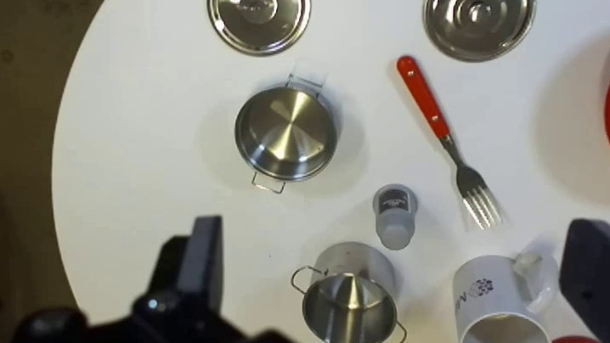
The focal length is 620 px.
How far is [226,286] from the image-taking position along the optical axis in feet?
2.386

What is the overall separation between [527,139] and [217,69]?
30.6 centimetres

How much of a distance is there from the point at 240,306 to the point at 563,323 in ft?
1.153

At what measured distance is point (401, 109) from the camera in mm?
603

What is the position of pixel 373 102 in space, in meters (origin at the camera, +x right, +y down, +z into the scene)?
(0.065, -0.067, 0.605)

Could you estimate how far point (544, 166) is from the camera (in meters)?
0.601

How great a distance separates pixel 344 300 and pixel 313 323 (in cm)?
4.3

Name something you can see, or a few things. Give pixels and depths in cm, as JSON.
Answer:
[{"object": "tall steel pot", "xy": [353, 289], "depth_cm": 64.3}, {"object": "salt shaker", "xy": [394, 213], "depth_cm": 60.0}, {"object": "fork", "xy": [441, 124], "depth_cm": 59.0}, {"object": "desk", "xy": [136, 118], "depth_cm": 66.7}, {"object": "white mug", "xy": [496, 300], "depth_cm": 57.4}]

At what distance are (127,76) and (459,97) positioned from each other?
340mm

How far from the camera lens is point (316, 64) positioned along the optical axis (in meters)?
0.601

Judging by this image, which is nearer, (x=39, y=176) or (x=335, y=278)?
(x=335, y=278)

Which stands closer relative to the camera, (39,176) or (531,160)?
(531,160)

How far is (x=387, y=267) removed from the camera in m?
0.662

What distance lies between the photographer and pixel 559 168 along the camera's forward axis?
23.58 inches

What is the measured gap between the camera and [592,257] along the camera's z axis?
15.1 centimetres

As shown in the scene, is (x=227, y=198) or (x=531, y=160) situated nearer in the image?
(x=531, y=160)

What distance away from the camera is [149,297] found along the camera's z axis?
0.376 ft

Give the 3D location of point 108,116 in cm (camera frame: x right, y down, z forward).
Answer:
(-21.7, -6.0, 67.6)
